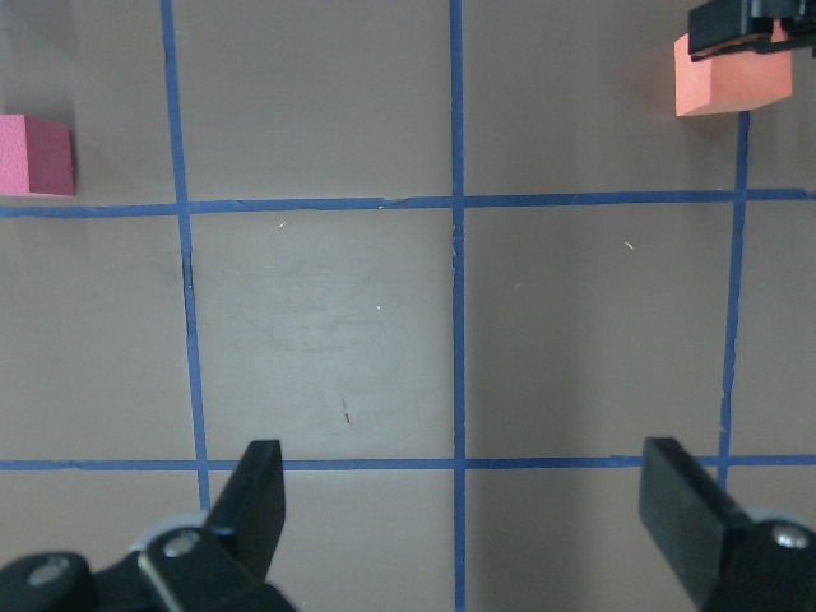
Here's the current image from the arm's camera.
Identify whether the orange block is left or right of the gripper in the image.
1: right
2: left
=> 1
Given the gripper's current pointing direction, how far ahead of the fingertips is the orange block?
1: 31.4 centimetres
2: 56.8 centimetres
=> 1
